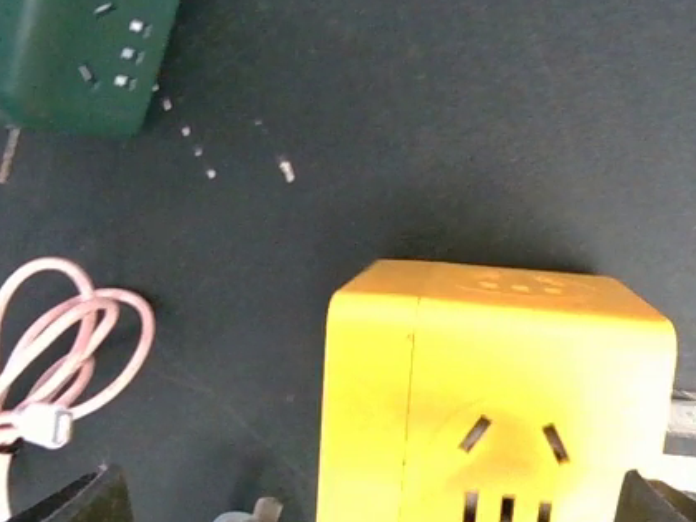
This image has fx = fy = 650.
<question>How far off is pixel (191,393) from whoever took this picture? Answer in m.</question>
<answer>approx. 0.183 m</answer>
<question>Pixel (304,511) to pixel (310,421), how far? Answer in m.</question>
<answer>approx. 0.027 m</answer>
<question>Which of these two is further from the camera: pixel (570,504), pixel (17,247)?</question>
<answer>pixel (17,247)</answer>
<question>Distance from pixel (191,393) to pixel (570,504)? Answer in m.</question>
<answer>approx. 0.111 m</answer>
<question>camera to pixel (420,151) distance pls
Answer in m.</question>
<answer>approx. 0.165 m</answer>
<question>distance from camera to pixel (304,511)? Answer in m.</question>
<answer>approx. 0.182 m</answer>
<question>How far off is pixel (135,494) from whoever took this picture? Answer in m.</question>
<answer>approx. 0.189 m</answer>
<question>How far off is pixel (310,421) from whoever took this picture? Answer in m.</question>
<answer>approx. 0.178 m</answer>
